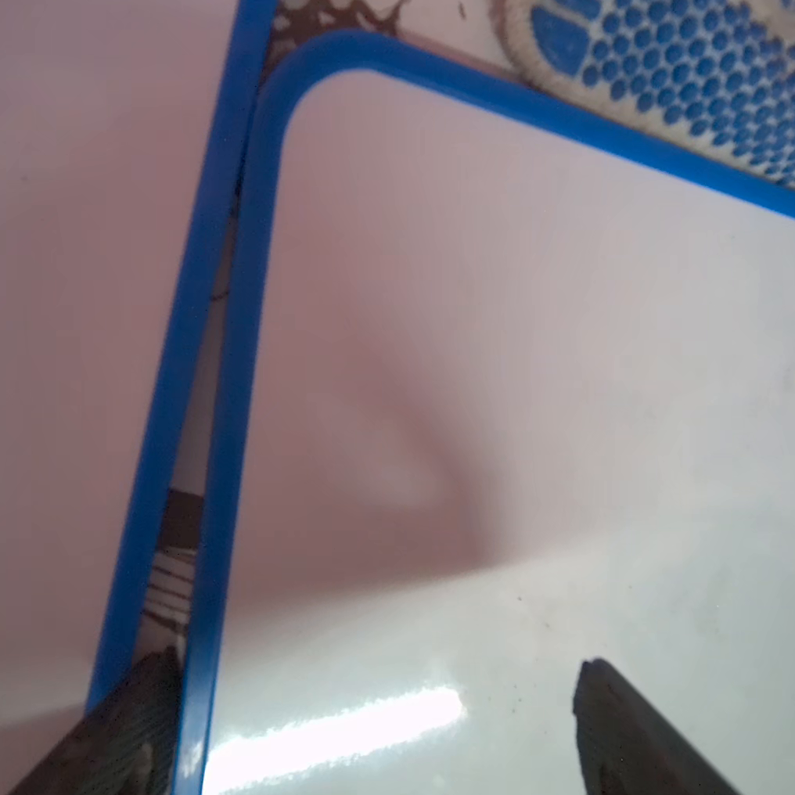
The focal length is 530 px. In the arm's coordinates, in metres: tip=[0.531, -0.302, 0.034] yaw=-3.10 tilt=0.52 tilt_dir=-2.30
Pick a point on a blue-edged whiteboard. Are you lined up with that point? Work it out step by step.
Blue-edged whiteboard: pixel (623, 410)
Spot straight below the gripper: (362, 653)
Error right in the image ≈ 0.060 m
Error up in the image ≈ 0.044 m
Image right, in the arm's axes = (cos(yaw), sin(yaw)) = (cos(-3.10), sin(-3.10)) = (-0.999, -0.042)
Image up, in the arm's axes = (-sin(yaw), cos(yaw)) = (0.042, -0.999)
Move = error right × image right + error up × image up = 0.060 × (-0.999, -0.042) + 0.044 × (0.042, -0.999) = (-0.058, -0.046) m
Goal = tip + move = (0.531, -0.302) + (-0.058, -0.046) = (0.473, -0.348) m
Distance to move = √((-0.058)² + (-0.046)²) = 0.074 m
Lined up (within 0.02 m)? 0.074 ≥ 0.02, so no
